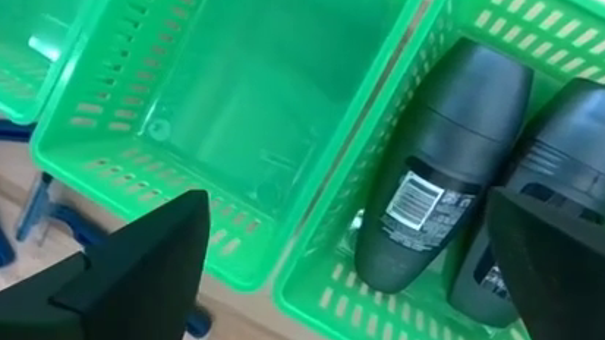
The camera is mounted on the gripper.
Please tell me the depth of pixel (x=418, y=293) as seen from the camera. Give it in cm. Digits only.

22.6

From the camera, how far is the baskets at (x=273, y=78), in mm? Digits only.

232

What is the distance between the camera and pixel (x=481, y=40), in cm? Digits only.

20.1

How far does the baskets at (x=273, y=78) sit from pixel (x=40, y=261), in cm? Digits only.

16.3

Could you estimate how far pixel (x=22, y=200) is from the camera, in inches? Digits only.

10.4

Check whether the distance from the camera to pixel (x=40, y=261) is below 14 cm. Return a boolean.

false

